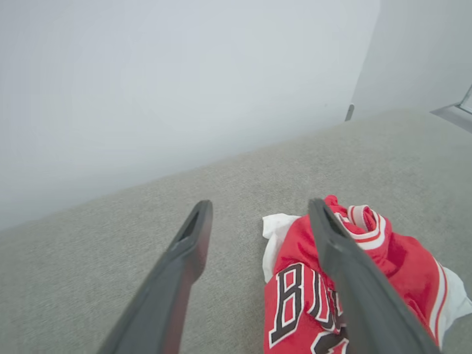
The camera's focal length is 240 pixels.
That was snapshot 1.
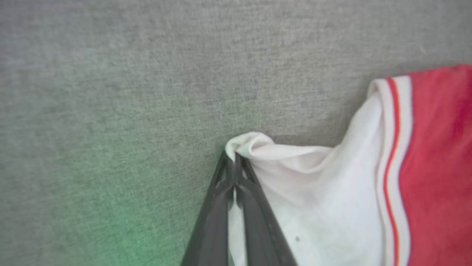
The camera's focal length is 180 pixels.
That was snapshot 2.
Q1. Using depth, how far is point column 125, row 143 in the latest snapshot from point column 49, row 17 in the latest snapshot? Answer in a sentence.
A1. It's about 6 centimetres.

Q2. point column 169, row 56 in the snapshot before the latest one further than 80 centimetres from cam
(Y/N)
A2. N

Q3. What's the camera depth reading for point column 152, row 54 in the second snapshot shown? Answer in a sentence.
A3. I'd estimate 7 centimetres.

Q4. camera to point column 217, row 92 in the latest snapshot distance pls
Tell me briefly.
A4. 8 centimetres, roughly.

